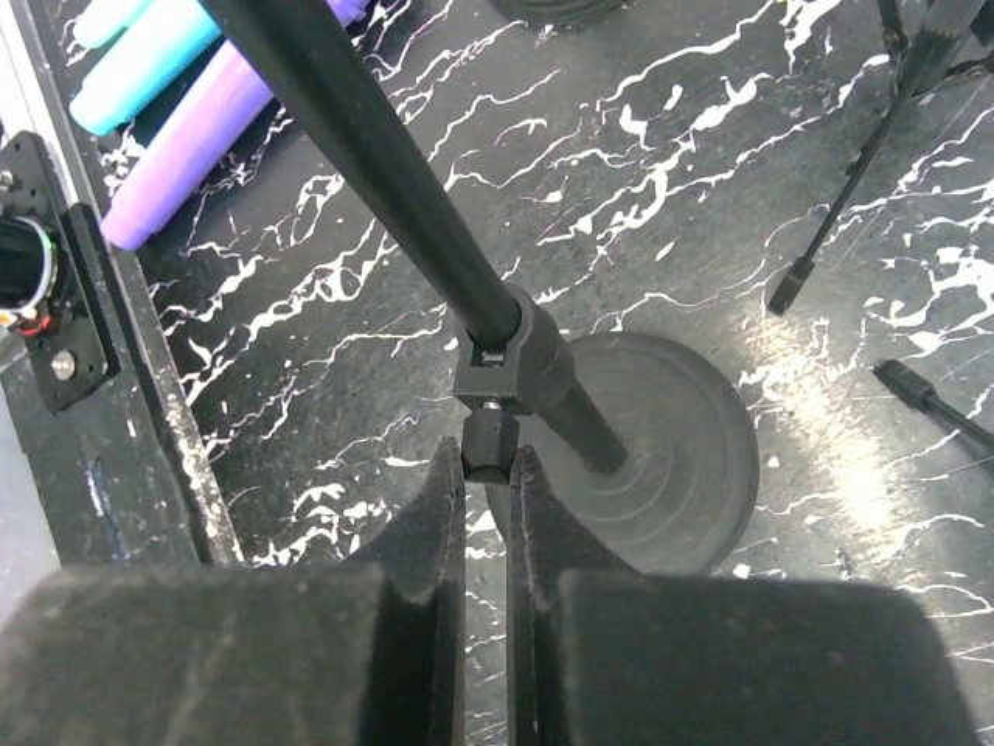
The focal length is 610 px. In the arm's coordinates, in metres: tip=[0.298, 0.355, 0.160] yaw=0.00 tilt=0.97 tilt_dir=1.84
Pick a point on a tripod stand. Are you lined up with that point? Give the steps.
Tripod stand: pixel (646, 443)
Spot straight below the gripper: (561, 447)
Error right in the image ~ 0.022 m
Error up in the image ~ -0.001 m
Image right, in the arm's axes = (cos(yaw), sin(yaw)) = (cos(0.00), sin(0.00)) = (1.000, 0.000)
Image up, in the arm's axes = (-sin(yaw), cos(yaw)) = (0.000, 1.000)
Move = error right * image right + error up * image up = 0.022 * (1.000, 0.000) + (-0.001) * (0.000, 1.000) = (0.022, -0.001) m
Target = tip + move = (0.298, 0.355) + (0.022, -0.001) = (0.320, 0.354) m
Distance to move = sqrt(0.022**2 + (-0.001)**2) = 0.022 m
Lined up (within 0.02 m)? 0.022 >= 0.02, so no
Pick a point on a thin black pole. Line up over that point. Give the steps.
Thin black pole: pixel (291, 39)
Spot straight below the gripper: (561, 447)
Error right in the image ~ 0.009 m, after correcting for the viewing angle (in raw pixels, the point is left of the landing spot)
Error up in the image ~ 0.053 m
Image right, in the arm's axes = (cos(yaw), sin(yaw)) = (cos(0.00), sin(0.00)) = (1.000, 0.000)
Image up, in the arm's axes = (-sin(yaw), cos(yaw)) = (0.000, 1.000)
Move = error right * image right + error up * image up = 0.009 * (1.000, 0.000) + 0.053 * (0.000, 1.000) = (0.009, 0.053) m
Target = tip + move = (0.298, 0.355) + (0.009, 0.053) = (0.307, 0.408) m
Distance to move = sqrt(0.009**2 + 0.053**2) = 0.054 m
Lined up to begin with (within 0.02 m)? 0.054 >= 0.02, so no
